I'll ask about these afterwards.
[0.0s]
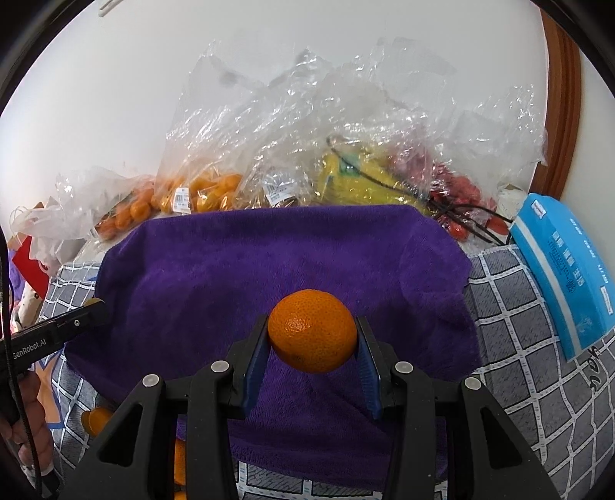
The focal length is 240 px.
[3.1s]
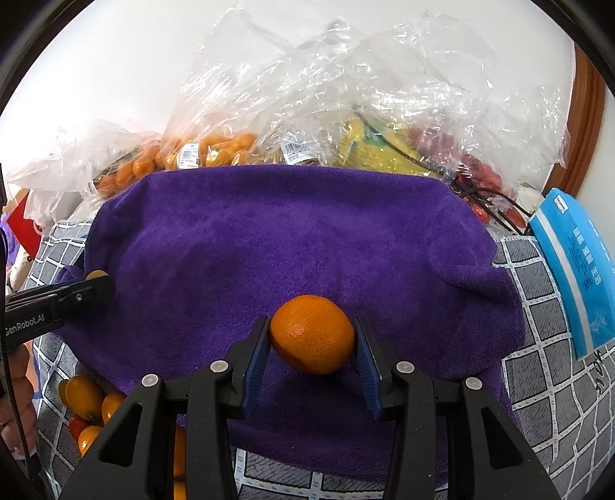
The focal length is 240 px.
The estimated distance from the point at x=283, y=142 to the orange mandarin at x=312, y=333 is 21.4 cm.
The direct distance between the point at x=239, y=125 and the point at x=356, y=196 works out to 18.9 cm.
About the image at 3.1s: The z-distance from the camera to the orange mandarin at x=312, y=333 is 9.5 cm.
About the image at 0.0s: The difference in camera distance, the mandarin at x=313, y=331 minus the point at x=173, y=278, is -12.9 cm.
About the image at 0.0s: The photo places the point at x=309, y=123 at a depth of 24.1 cm.
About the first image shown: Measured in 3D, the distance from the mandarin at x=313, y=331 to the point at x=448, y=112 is 36.8 cm.
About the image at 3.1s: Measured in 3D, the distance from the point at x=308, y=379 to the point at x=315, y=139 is 21.9 cm.
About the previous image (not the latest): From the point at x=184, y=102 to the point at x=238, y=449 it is 36.4 cm.
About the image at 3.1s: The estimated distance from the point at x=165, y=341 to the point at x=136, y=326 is 3.3 cm.
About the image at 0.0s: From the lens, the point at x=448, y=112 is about 26.0 cm away.
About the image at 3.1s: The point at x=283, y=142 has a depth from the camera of 23.4 cm.
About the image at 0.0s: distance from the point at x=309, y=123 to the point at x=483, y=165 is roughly 22.8 cm
